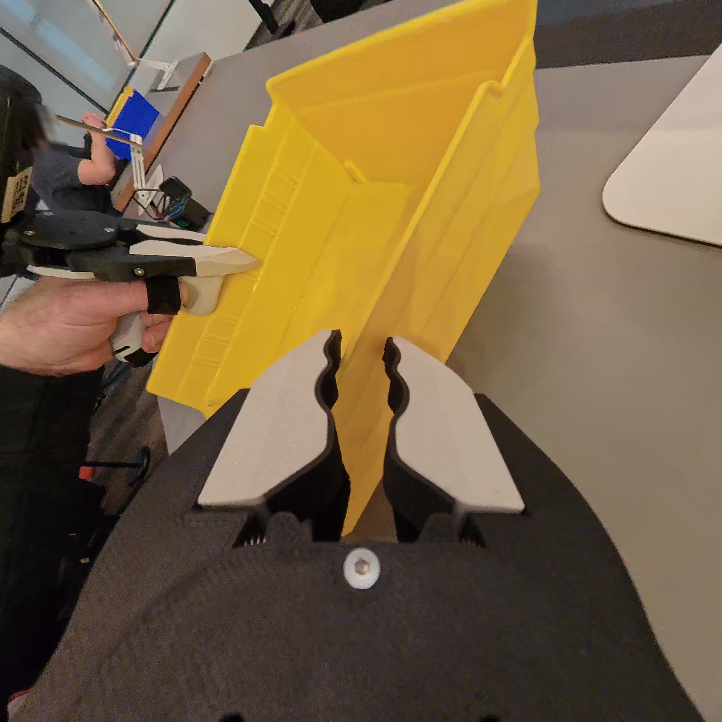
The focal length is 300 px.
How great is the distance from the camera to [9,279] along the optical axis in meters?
2.97

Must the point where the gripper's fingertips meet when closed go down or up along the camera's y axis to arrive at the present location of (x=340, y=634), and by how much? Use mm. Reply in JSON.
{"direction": "down", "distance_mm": 48}

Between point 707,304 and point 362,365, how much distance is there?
0.18 metres

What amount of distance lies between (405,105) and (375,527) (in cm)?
27.5

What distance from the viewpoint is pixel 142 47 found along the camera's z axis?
11.075 ft

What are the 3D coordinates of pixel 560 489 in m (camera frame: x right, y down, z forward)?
(0.044, 0.028, 0.066)

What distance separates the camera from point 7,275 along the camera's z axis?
0.21m

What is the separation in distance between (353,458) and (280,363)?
82 mm

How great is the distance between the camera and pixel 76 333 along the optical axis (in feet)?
0.71

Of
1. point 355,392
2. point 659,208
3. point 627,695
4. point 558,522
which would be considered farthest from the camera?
point 659,208

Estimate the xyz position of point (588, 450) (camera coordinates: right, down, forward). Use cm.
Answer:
(12.2, 4.8, 16.2)

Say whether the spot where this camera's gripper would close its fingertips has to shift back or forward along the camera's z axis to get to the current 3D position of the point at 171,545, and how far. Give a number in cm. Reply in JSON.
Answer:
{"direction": "back", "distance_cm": 8.8}

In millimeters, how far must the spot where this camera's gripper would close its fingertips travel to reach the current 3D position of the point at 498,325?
119

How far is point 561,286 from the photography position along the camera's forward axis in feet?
0.65

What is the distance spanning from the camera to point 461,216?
14.0 centimetres

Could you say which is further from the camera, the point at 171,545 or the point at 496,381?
the point at 496,381

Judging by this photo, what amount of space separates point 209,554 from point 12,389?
0.971ft

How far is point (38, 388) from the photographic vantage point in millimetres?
244

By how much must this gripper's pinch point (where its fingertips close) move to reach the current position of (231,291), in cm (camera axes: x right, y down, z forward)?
(-11.8, -5.3, 13.1)

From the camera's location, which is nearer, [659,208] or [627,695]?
[627,695]

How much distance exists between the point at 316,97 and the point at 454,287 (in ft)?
0.58

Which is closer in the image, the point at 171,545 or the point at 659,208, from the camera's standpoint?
the point at 171,545

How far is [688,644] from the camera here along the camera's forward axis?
12.4 cm

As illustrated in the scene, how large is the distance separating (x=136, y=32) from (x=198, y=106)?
3.84m

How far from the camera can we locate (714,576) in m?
0.13

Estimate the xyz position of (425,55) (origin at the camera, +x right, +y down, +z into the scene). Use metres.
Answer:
(0.032, -0.150, 0.149)

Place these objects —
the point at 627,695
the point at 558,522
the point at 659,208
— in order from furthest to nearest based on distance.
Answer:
the point at 659,208
the point at 558,522
the point at 627,695
